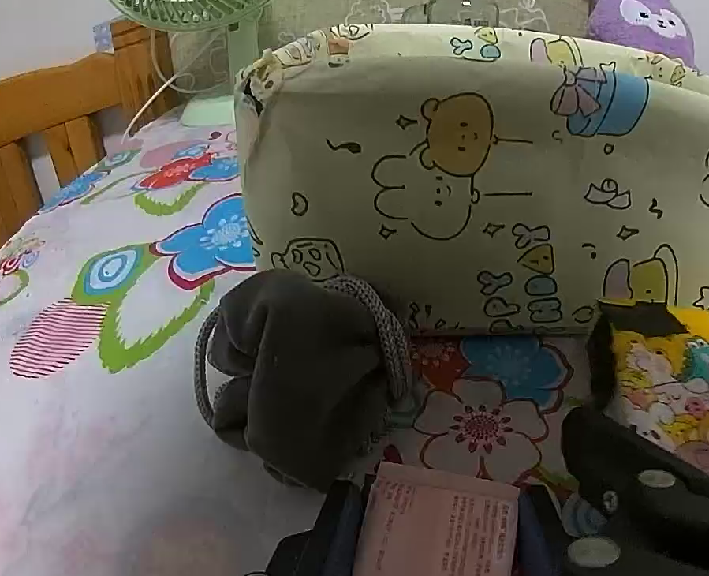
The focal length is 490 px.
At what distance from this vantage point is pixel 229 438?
0.392ft

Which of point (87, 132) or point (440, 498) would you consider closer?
point (440, 498)

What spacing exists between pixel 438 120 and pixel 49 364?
186 mm

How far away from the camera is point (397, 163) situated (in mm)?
129

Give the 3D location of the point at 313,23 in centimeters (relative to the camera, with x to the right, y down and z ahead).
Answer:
(-6.6, -34.7, 56.7)

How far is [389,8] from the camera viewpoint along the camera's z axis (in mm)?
549

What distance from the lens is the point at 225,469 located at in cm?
13.4

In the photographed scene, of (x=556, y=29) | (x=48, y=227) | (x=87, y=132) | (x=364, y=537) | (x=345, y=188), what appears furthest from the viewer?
(x=87, y=132)

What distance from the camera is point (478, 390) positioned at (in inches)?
5.91

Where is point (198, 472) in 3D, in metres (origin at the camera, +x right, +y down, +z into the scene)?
(-0.049, 0.053, 0.135)

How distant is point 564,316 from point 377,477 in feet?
0.286

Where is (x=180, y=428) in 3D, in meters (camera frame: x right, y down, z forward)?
(-0.059, 0.044, 0.149)

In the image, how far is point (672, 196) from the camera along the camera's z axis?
126mm

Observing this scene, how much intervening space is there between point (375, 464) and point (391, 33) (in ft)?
0.705

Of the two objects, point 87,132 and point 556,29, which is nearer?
point 556,29

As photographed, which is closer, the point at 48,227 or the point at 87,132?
the point at 48,227

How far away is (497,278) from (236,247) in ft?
0.462

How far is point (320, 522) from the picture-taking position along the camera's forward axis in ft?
0.307

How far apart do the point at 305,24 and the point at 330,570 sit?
634mm

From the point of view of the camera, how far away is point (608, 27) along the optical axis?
1.488ft

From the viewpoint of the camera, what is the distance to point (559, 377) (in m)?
0.152

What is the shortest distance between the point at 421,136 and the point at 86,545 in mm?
150

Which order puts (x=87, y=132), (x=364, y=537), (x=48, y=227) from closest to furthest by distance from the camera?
1. (x=364, y=537)
2. (x=48, y=227)
3. (x=87, y=132)
